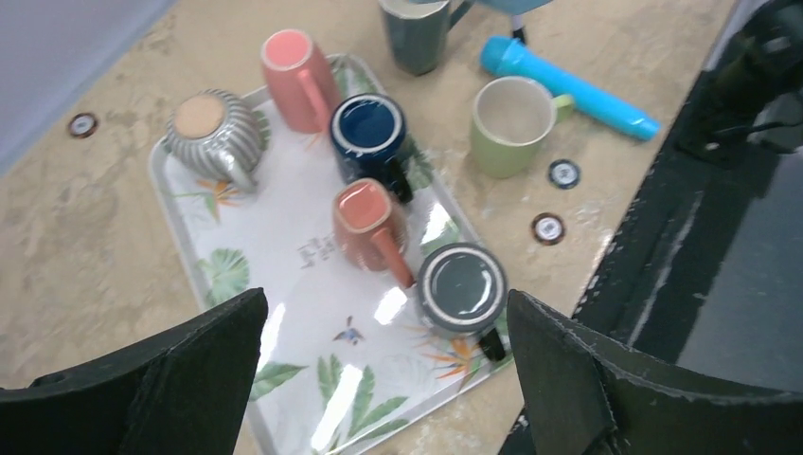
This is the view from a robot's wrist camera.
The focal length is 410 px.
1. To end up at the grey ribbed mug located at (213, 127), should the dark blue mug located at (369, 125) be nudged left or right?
left
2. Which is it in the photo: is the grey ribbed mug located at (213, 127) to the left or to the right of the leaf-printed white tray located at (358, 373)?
left
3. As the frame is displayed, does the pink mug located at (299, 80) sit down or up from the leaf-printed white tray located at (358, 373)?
up
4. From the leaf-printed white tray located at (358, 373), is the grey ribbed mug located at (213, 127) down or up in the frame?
up
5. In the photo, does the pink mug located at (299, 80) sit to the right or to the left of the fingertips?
left
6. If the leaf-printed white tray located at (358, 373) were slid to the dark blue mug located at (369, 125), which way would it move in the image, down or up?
up
